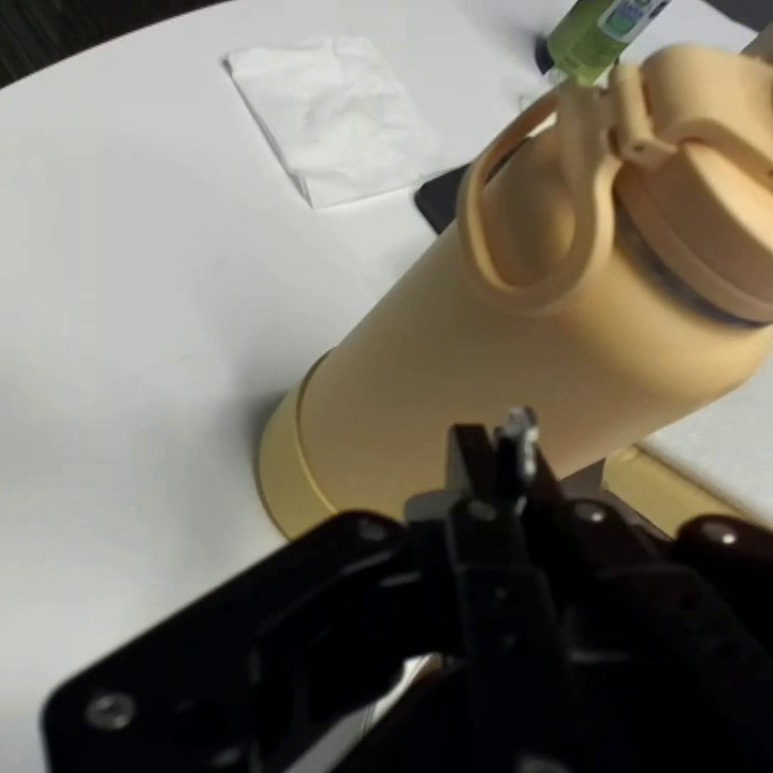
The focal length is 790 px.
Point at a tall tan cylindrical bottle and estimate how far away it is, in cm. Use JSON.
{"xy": [693, 205], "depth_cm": 17.2}
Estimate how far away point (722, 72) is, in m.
0.174
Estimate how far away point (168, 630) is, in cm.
9.8
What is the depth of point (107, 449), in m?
0.324
